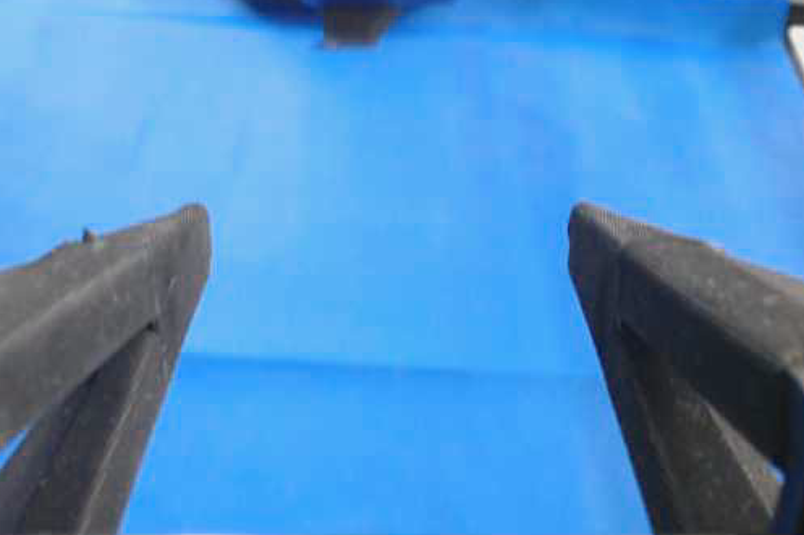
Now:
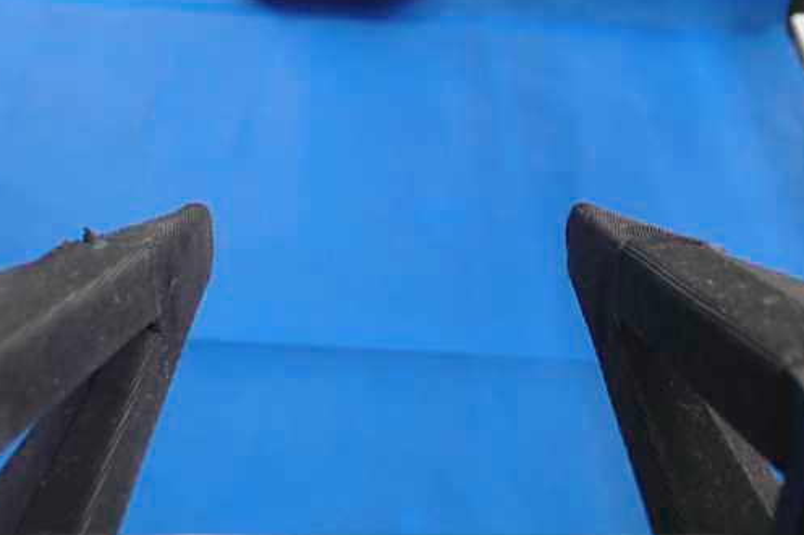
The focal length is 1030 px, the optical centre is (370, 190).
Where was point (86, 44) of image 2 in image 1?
[82, 56]
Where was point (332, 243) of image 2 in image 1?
[329, 256]
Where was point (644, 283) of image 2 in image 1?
on the gripper
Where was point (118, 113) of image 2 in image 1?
[114, 126]
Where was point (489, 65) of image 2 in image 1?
[486, 78]
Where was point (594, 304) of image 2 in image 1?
on the gripper
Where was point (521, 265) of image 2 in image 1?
[519, 279]
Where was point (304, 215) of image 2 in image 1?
[301, 229]
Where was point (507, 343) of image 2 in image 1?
[504, 358]
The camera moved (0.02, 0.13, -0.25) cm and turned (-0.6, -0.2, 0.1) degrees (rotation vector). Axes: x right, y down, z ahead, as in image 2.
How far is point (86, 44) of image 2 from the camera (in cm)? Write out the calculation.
In image 1: (82, 56)
Lens distortion: small
With the camera's turn undone = (82, 56) rotated by (0.6, 0.2, -0.1) degrees = (85, 46)
Parallax in y = 46 - 44 = 2 px, too small to triangulate
Estimated depth ≈ 63.1 cm
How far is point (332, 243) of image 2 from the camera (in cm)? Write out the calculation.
In image 1: (329, 256)
Lens distortion: small
With the camera's turn undone = (329, 256) rotated by (0.6, 0.2, -0.1) degrees = (333, 245)
Parallax in y = 245 - 243 = 2 px, too small to triangulate
Estimated depth ≈ 53.9 cm
